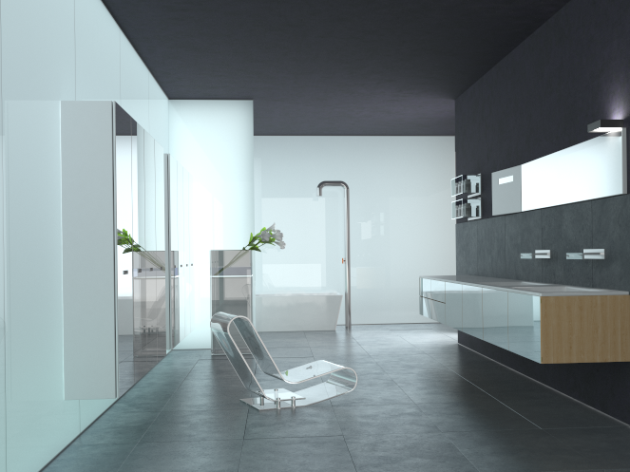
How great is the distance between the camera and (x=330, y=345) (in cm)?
1305

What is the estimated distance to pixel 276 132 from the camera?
16.4 m

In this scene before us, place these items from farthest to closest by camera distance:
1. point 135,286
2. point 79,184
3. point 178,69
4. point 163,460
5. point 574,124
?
1. point 178,69
2. point 574,124
3. point 135,286
4. point 79,184
5. point 163,460

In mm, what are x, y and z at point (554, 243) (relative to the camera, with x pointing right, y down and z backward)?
(2406, 76, -8348)

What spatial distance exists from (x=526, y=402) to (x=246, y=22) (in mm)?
4685

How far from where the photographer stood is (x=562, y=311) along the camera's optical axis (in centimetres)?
653

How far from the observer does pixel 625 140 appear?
6.64 m

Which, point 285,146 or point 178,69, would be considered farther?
point 285,146

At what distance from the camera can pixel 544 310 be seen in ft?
21.4

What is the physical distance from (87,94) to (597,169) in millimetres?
4408

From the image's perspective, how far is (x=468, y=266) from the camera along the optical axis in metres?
12.1

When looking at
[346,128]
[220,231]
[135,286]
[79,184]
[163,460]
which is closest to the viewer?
[163,460]

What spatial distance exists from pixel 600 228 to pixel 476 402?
78.7 inches

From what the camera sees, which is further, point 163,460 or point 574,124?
point 574,124

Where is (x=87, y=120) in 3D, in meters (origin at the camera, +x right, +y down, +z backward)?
(-1.68, -0.86, -6.36)

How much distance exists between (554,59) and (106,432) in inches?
216

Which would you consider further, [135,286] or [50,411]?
[135,286]

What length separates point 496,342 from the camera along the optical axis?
7855 millimetres

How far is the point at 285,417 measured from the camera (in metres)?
7.30

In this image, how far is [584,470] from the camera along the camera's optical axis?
530 cm

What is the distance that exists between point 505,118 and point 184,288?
15.1 feet

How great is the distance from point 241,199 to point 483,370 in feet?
15.8

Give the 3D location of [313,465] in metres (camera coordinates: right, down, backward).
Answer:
(-0.01, 1.53, -5.60)
